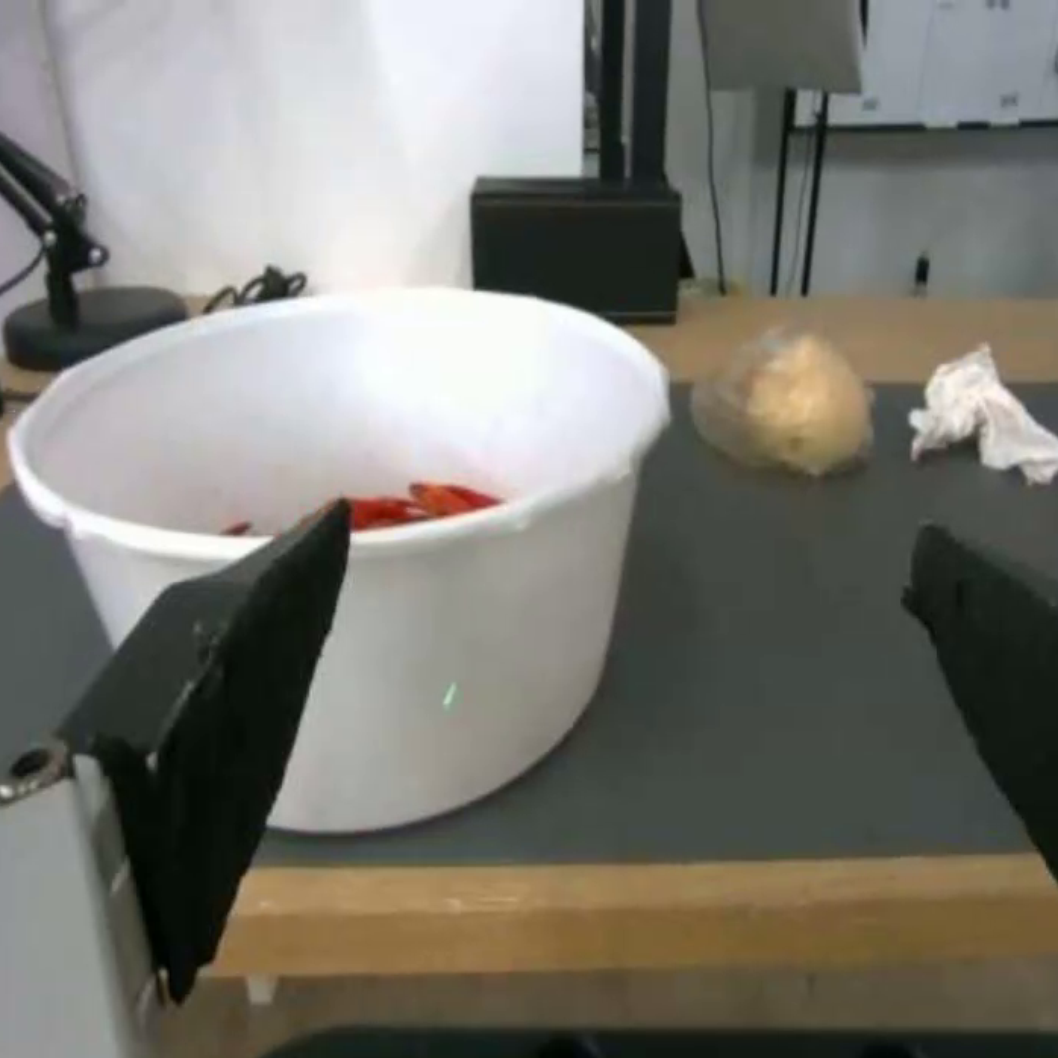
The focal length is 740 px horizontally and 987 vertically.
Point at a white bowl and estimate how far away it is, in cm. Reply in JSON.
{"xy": [267, 411], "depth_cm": 35.5}
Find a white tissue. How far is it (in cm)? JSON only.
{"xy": [969, 403], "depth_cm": 47.0}
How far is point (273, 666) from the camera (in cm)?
10.0
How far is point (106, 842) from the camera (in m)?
0.072
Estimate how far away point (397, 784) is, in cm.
23.4
